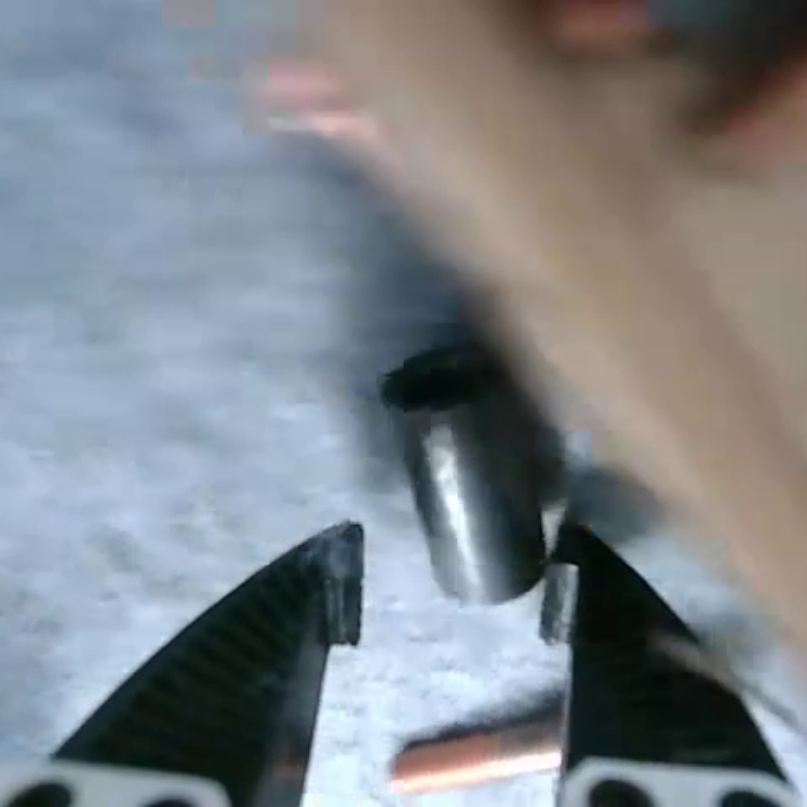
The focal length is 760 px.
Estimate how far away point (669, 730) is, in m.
0.084
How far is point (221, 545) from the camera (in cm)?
13.5
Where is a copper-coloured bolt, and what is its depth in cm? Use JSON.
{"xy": [474, 757], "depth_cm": 15.5}
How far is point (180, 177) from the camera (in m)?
0.098
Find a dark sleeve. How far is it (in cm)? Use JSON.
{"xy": [469, 488], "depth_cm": 10.5}
